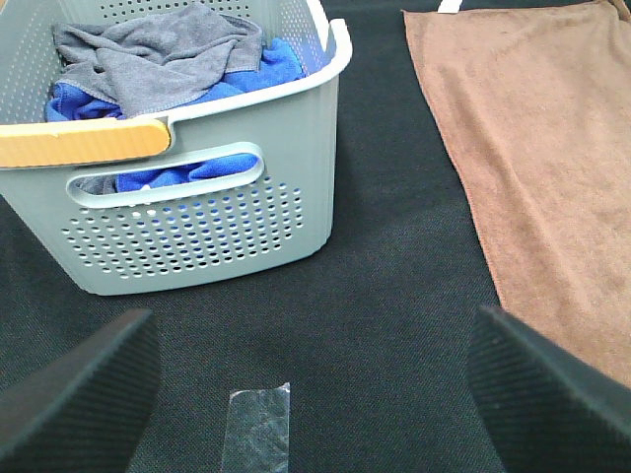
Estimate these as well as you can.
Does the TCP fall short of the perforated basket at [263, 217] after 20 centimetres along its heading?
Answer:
Yep.
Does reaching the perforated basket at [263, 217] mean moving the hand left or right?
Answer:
Left.
